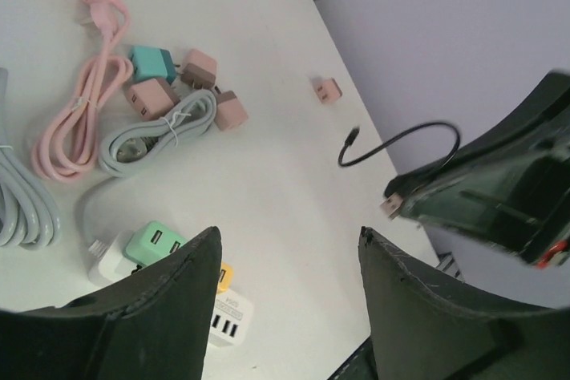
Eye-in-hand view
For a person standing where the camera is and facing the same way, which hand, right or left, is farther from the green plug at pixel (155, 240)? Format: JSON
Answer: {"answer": "right"}
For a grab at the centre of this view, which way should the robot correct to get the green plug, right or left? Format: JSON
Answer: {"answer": "left"}
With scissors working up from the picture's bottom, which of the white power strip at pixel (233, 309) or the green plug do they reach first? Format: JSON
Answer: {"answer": "the white power strip"}
